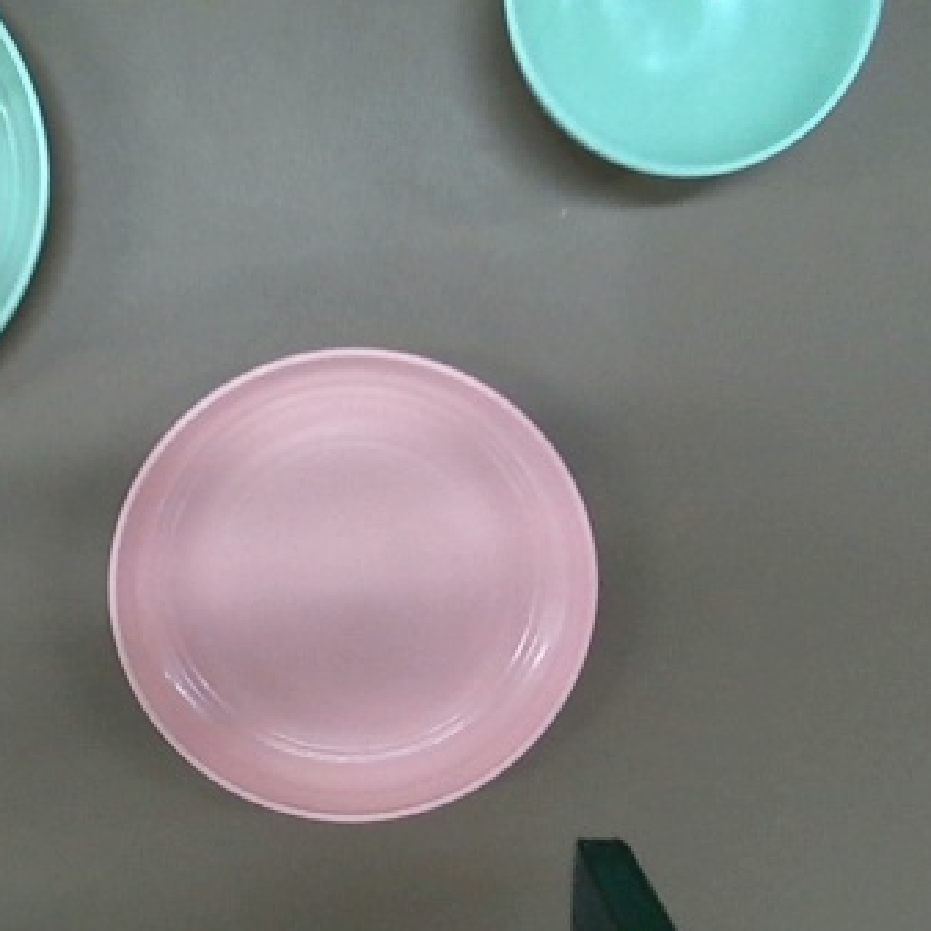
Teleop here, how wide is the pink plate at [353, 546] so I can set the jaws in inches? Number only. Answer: 7.8
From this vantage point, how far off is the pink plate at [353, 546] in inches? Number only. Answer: 17.9
